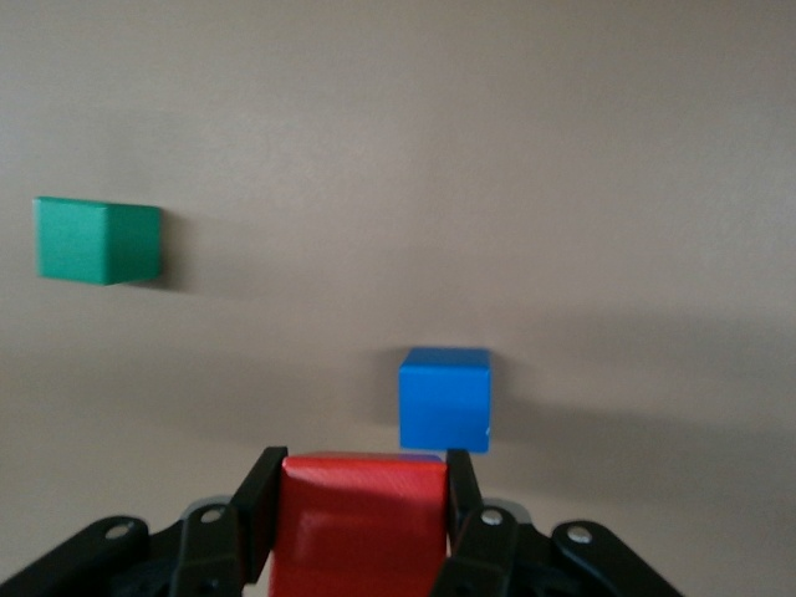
Query: If we keep only the pixel columns to the left of the blue block at (443, 382)'s center, is the green cube at (92, 241)'s center kept?
Result: yes
Query: Looking from the camera, on which side of the green cube at (92, 241) would you find the red block at (361, 527), left or right?
Result: right
Query: Turn the image a quarter turn anticlockwise: which of the blue block at (443, 382) or the green cube at (92, 241) is then nearer the left-hand edge?
Result: the green cube
Query: Would the green cube at (92, 241) need a longer hook than the red block at (361, 527) to pull it in to the camera?
Result: yes
